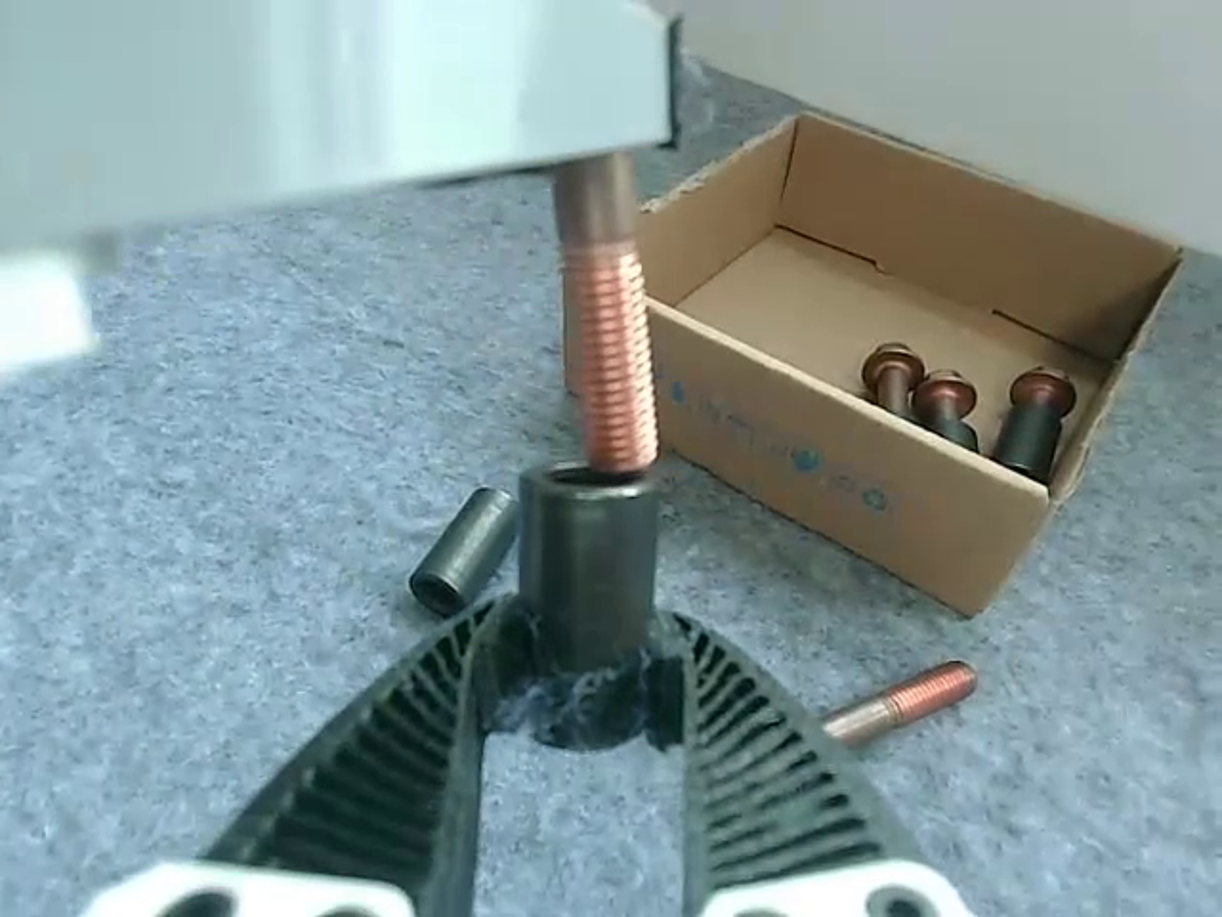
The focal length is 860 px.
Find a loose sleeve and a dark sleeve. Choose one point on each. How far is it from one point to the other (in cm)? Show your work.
Loose sleeve: pixel (463, 551), depth ≈ 23.3 cm
Dark sleeve: pixel (589, 562), depth ≈ 10.4 cm
Gap across the image ≈ 4.3 cm
Depth gap = 23.3 - 10.4 = 12.9 cm
Total distance = √(gap across the image² + depth gap²) = √(4.3² + 12.9²) = 13.6 cm
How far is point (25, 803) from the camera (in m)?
0.194
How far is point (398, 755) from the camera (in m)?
0.091
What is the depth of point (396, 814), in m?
0.084
